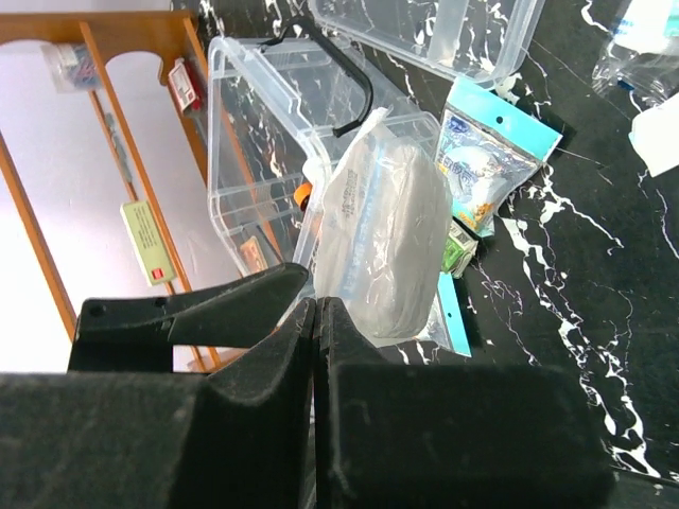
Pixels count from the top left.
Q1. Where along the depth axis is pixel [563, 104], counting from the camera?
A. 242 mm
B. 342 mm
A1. A. 242 mm

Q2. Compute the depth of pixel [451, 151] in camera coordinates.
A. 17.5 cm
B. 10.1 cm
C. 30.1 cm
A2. C. 30.1 cm

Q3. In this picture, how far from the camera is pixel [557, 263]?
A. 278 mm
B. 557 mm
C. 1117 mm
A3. A. 278 mm

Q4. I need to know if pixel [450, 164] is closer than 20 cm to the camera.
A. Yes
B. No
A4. B. No

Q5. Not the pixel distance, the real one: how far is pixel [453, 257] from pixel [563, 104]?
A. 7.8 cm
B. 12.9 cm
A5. B. 12.9 cm

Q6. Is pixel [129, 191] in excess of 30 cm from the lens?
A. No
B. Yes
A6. B. Yes

